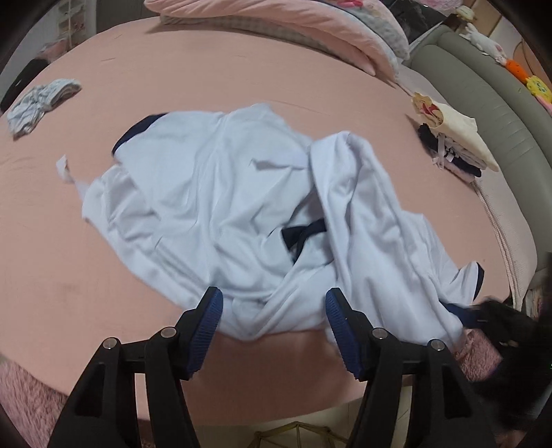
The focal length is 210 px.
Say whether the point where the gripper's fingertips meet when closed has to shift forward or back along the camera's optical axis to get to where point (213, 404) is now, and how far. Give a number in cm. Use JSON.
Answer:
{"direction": "back", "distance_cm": 2.1}

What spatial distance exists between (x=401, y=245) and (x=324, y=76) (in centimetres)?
42.9

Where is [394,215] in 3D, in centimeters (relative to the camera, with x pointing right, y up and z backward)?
(9.5, 1.5, -15.0)

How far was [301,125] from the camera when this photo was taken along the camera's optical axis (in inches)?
9.98

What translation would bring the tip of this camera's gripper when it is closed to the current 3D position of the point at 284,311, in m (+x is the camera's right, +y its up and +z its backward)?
(0.007, -0.016, -0.007)

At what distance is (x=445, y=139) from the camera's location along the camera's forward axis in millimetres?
320

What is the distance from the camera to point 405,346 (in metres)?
0.066

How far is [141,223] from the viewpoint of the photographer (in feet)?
0.460

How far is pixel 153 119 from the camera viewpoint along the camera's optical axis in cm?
18.3

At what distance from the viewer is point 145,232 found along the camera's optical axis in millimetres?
139

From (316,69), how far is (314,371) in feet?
1.820

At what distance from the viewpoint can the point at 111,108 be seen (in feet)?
0.622

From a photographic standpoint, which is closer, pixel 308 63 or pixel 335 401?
pixel 335 401

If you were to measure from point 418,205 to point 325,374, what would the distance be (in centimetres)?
25.7

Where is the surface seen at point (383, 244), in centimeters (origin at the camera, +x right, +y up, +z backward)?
(8.4, -0.8, -15.1)

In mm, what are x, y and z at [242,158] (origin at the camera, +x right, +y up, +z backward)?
(-27, 65, -170)

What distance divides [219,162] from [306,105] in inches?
8.02

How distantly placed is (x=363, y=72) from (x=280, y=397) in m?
0.809

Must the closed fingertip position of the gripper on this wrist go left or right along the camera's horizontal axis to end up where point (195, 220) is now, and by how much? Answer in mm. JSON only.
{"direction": "left", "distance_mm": 57}

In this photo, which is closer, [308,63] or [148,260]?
[148,260]

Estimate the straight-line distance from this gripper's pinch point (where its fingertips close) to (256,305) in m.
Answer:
0.021

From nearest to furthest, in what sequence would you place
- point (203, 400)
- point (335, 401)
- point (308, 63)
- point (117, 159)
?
point (203, 400)
point (335, 401)
point (117, 159)
point (308, 63)

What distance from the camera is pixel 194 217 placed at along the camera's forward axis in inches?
5.83

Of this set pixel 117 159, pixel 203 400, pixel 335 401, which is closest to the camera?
pixel 203 400

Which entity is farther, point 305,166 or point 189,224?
point 305,166

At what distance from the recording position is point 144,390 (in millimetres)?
94
